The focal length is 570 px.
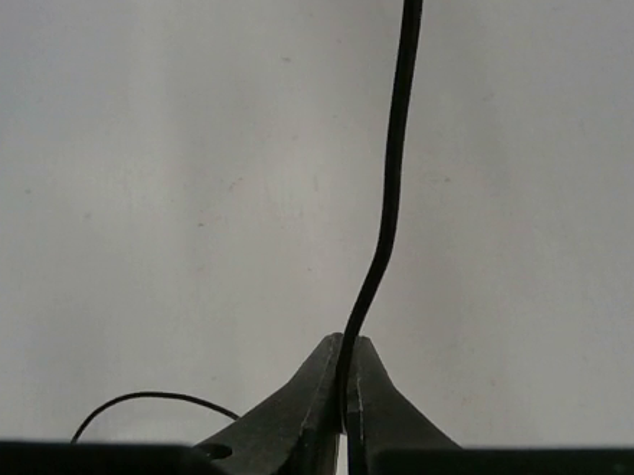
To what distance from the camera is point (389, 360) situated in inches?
13.01

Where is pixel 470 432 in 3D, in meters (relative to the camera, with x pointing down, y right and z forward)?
(0.115, 0.090, 0.316)

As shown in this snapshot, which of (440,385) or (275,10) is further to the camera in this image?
(275,10)

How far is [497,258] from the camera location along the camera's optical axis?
0.37 metres

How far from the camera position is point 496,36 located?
45.5cm

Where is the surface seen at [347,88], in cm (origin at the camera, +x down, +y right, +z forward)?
(-10.6, 2.3, 41.5)

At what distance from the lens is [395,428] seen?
0.273ft

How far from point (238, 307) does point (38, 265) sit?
0.377 ft

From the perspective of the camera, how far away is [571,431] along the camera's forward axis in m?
0.32

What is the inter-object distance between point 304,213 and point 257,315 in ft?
0.24

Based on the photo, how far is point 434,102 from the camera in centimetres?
41.9

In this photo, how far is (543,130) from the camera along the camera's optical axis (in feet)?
1.38

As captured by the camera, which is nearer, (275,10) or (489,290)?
(489,290)

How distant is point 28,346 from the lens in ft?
1.03

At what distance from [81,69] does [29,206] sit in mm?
104

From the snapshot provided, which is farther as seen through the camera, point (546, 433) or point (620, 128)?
point (620, 128)

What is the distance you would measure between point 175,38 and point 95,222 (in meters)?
0.15

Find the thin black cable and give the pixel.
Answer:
(399, 121)
